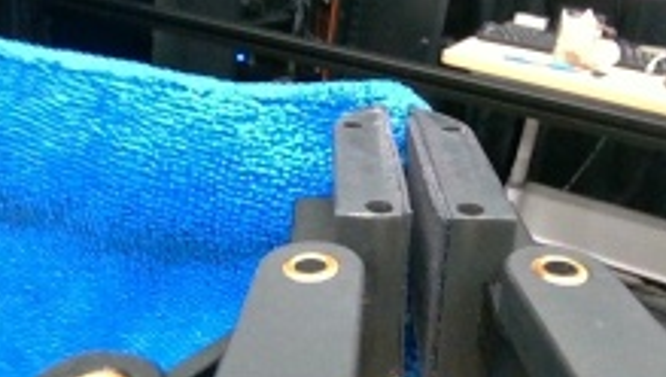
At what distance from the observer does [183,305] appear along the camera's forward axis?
167 millimetres

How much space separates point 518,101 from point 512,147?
0.981 metres

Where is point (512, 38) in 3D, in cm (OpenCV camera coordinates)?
(36.1, -30.3, 130.4)

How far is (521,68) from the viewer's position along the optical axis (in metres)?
1.098

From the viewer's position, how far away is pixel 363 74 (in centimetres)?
106.5

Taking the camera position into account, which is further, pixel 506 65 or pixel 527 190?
pixel 527 190

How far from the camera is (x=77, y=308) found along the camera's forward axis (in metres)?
0.174

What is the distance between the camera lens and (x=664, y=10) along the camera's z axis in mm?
1639

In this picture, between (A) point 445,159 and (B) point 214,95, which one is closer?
(A) point 445,159

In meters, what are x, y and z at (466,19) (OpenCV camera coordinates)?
(0.395, -0.499, 1.915)

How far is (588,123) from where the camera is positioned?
94.2 centimetres

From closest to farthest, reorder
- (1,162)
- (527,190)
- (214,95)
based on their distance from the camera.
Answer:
(214,95)
(1,162)
(527,190)

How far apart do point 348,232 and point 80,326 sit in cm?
12.0

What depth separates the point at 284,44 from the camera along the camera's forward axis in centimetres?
111.0

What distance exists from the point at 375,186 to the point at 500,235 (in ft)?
0.057

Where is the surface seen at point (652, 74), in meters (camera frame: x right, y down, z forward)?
(0.589, -0.210, 1.195)

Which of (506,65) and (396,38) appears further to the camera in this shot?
(396,38)

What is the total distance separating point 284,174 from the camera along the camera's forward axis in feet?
0.471

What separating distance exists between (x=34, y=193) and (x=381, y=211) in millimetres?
115

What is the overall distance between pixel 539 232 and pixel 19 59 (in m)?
1.580

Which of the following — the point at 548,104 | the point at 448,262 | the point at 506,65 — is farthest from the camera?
the point at 506,65

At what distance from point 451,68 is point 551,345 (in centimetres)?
106.2

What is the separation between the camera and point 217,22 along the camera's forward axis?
3.814ft
